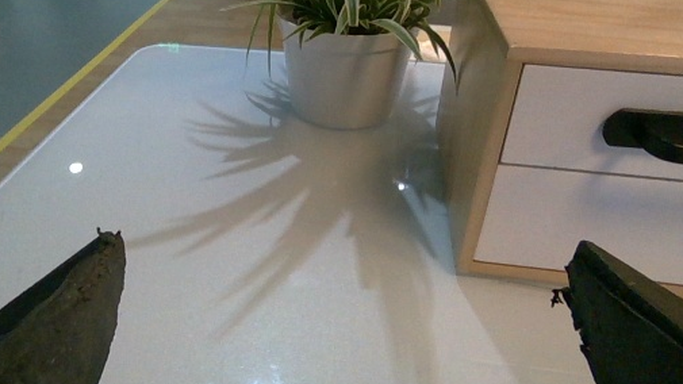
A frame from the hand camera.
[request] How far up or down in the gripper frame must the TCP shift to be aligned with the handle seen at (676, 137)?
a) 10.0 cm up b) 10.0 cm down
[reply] b
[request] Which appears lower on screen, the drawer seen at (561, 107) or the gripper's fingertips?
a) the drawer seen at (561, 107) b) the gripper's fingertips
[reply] b
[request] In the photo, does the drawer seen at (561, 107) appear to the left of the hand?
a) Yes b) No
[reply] b
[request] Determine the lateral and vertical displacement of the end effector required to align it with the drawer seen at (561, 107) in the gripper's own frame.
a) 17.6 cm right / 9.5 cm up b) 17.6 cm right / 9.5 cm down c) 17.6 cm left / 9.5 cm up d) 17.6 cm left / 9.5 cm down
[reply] b
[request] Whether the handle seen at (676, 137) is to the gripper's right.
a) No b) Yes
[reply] b
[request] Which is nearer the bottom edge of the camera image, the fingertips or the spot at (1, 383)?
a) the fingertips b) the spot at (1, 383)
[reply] b
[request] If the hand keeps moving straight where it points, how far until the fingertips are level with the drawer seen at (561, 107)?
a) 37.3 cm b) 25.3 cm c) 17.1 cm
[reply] b
